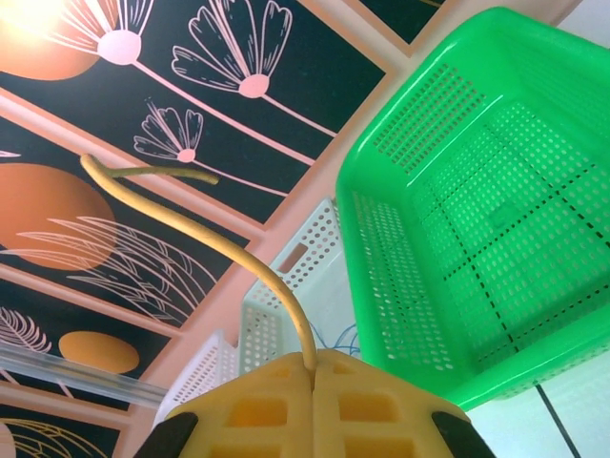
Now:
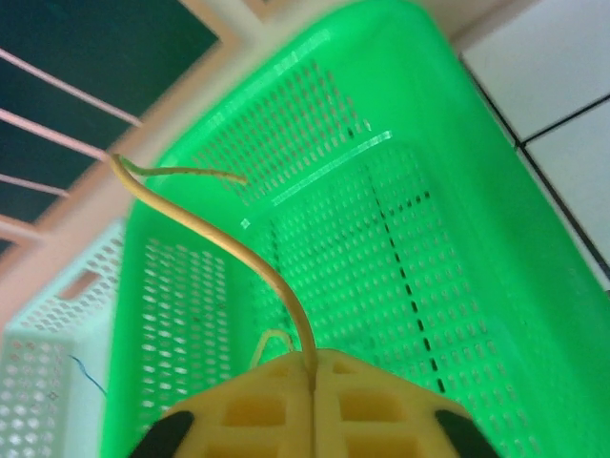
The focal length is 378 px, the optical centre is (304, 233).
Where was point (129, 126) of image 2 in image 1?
[332, 138]
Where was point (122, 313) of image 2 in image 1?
[347, 221]
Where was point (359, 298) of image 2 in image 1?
[500, 187]
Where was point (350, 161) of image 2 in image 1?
[477, 123]
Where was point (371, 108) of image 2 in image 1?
[485, 82]
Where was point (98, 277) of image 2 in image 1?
[306, 250]
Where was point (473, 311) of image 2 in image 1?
[578, 155]
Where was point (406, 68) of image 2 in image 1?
[501, 41]
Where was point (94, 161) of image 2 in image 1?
[308, 167]
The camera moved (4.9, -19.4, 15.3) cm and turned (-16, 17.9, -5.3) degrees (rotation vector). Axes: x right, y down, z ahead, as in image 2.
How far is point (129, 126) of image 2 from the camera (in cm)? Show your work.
Match in image 1: (332, 138)
Lens distortion: small
Corrected for the turn = (332, 138) rotated by (16, -17.9, 5.3) degrees = (223, 7)
Parallax in y = 7 − 126 = -119 px
Pixels from centre = 7 − 233 = -226 px
Depth = (focal length × move down − pixels from centre × move ahead) / parallax = (378 × (-19.4) − (-226) × 15.3) / (-119) = (-7333.2 − (-3457.8)) / (-119) = -3875.4 / (-119) = 32.6 cm
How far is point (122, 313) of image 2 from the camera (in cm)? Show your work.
Match in image 1: (347, 221)
Lens distortion: small
Corrected for the turn = (347, 221) rotated by (16, -17.9, 5.3) degrees = (232, 108)
Parallax in y = 108 − 313 = -205 px
Pixels from centre = 108 − 233 = -125 px
Depth = (focal length × move down − pixels from centre × move ahead) / parallax = (378 × (-19.4) − (-125) × 15.3) / (-205) = (-7333.2 − (-1912.5)) / (-205) = -5420.7 / (-205) = 26.4 cm
